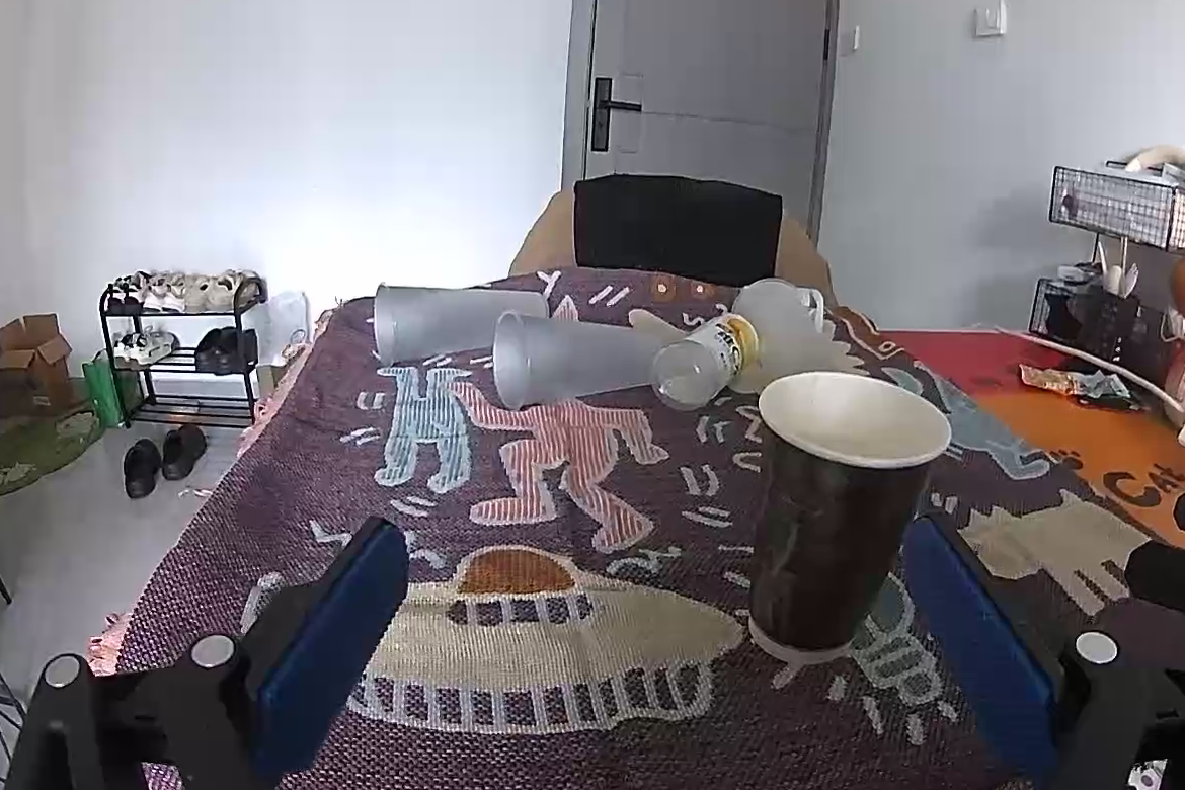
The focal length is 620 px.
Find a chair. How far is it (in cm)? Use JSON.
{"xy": [675, 229], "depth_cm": 91.4}
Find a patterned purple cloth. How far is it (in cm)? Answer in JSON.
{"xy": [553, 751], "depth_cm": 22.6}
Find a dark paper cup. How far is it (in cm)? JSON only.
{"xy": [832, 512], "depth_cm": 23.9}
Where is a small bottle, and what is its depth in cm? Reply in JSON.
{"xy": [705, 366], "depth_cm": 54.4}
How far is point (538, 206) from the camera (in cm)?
194.0
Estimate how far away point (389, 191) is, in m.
1.828
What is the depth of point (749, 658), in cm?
28.7
